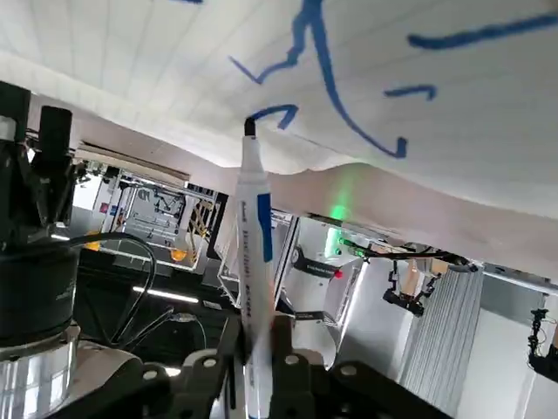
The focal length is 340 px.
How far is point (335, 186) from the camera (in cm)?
29.5
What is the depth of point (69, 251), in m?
0.25
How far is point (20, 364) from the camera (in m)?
0.22
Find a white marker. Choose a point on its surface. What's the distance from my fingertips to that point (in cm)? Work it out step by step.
Where the fingertips would meet: at (261, 329), depth ≈ 15.6 cm
White marker: at (253, 188), depth ≈ 12.2 cm
Forward = object depth − fingertip depth = 12.2 − 15.6 = -3.4 cm
Right of the fingertips ≈ -0.1 cm
Down from the fingertips ≈ -6.3 cm
Total distance = √(forward² + right² + down²) = √((-3.4)² + (-0.1)² + (-6.3)²) = 7.2 cm
